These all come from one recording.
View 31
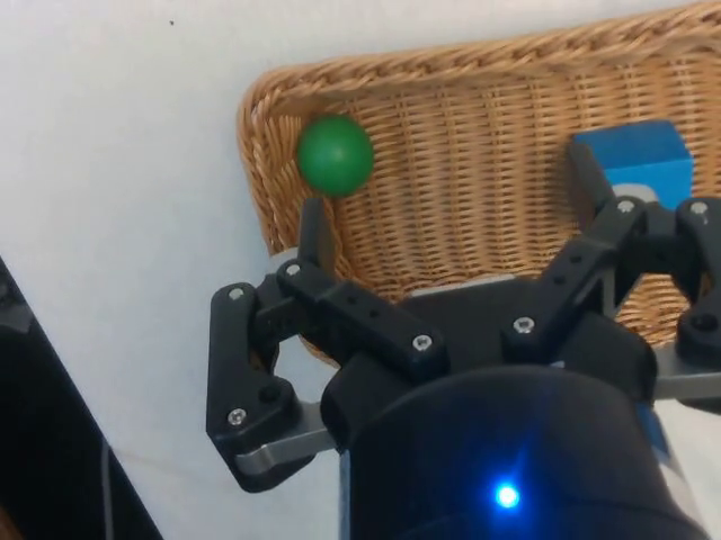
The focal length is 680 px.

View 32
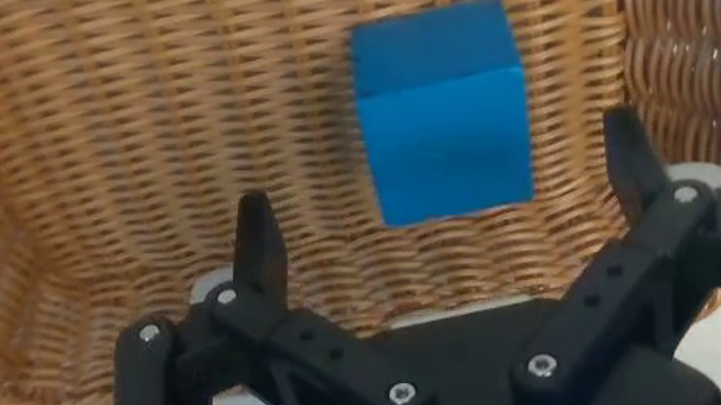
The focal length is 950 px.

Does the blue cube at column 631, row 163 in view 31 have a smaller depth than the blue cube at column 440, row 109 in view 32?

Nope

